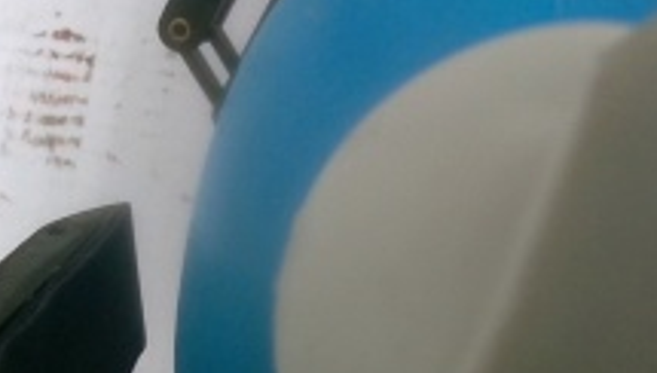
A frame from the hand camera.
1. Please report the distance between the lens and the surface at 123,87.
35.3 centimeters
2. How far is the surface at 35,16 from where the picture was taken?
35.0 centimeters
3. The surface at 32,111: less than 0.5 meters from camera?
yes
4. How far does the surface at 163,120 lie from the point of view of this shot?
35.5 centimeters
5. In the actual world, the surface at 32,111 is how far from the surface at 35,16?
4.9 centimeters
